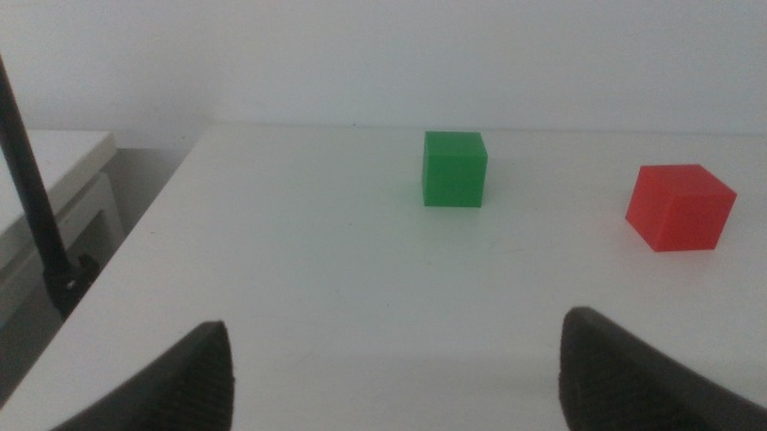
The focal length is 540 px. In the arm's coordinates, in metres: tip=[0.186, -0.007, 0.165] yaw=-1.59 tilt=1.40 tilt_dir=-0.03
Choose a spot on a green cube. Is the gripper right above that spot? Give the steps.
Green cube: pixel (454, 169)
Spot straight below the gripper: below the image
Error right in the image ≈ 0.064 m
Error up in the image ≈ 0.341 m
Image right, in the arm's axes = (cos(yaw), sin(yaw)) = (cos(-1.59), sin(-1.59)) = (-0.019, -1.000)
Image up, in the arm's axes = (-sin(yaw), cos(yaw)) = (1.000, -0.019)
Move = error right × image right + error up × image up = 0.064 × (-0.019, -1.000) + 0.341 × (1.000, -0.019) = (0.340, -0.070) m
New position = tip + move = (0.186, -0.007) + (0.340, -0.070) = (0.526, -0.077) m
Distance to move = √(0.340² + (-0.070)²) = 0.347 m
Lined up (within 0.02 m)? 0.347 ≥ 0.02, so no
